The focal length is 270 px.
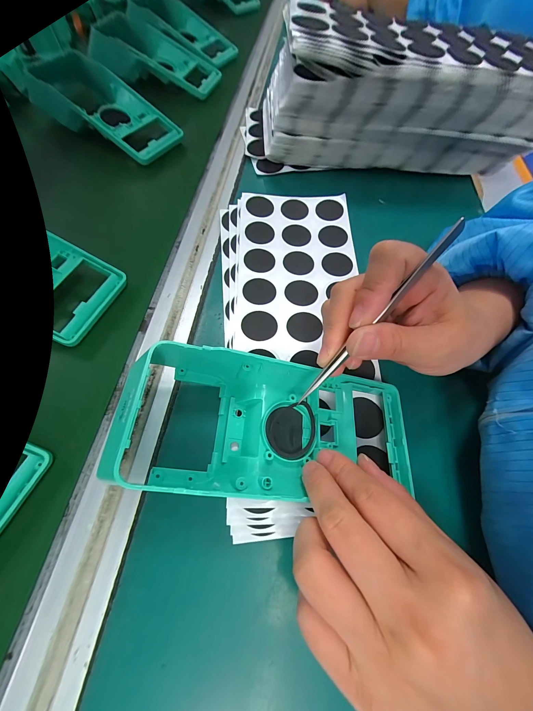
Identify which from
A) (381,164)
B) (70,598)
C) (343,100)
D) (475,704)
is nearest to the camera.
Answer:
(475,704)

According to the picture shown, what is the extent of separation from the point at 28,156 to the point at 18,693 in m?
0.564

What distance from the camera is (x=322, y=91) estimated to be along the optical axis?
259 millimetres

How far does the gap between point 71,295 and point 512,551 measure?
355 millimetres

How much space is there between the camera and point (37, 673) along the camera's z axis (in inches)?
5.29

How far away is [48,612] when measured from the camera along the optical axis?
148 millimetres

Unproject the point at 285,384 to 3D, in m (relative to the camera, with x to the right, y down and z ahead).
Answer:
(0.013, 0.020, 0.187)

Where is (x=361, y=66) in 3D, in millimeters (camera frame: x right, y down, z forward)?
(85, -261, 243)

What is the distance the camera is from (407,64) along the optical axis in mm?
245

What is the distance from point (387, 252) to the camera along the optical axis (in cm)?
12.8

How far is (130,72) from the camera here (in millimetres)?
404

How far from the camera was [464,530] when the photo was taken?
16.5cm

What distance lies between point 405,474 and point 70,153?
54.0cm

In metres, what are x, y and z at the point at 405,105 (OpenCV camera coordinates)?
(0.139, -0.251, 0.270)

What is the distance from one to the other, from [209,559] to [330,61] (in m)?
0.399

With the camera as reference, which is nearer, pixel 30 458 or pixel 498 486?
pixel 498 486

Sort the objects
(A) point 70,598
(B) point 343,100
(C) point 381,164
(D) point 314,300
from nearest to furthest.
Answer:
(A) point 70,598, (D) point 314,300, (B) point 343,100, (C) point 381,164

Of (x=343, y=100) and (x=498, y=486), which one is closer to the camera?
(x=498, y=486)

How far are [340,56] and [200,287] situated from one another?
23.8 cm

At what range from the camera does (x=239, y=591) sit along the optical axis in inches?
6.04

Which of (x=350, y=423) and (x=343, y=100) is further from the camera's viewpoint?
(x=343, y=100)

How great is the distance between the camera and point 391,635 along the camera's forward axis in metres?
0.094

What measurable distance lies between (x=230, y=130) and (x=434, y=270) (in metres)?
0.384
